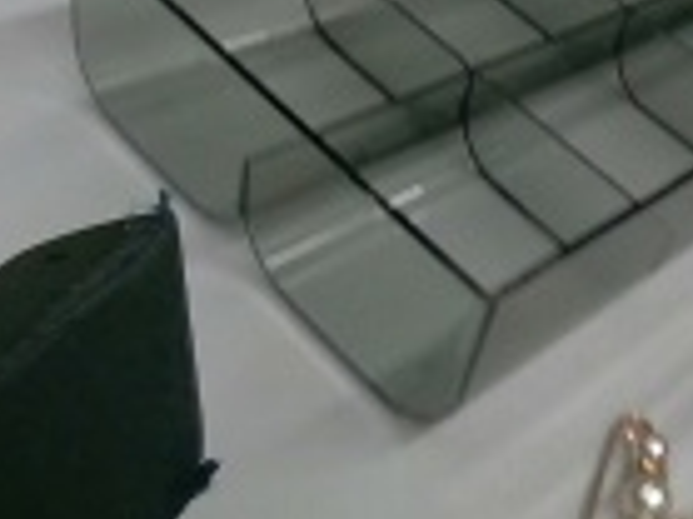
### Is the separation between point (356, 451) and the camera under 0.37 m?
yes

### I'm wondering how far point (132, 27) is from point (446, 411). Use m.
0.098 m

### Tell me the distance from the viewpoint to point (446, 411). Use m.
0.215 m

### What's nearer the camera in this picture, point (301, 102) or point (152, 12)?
point (152, 12)

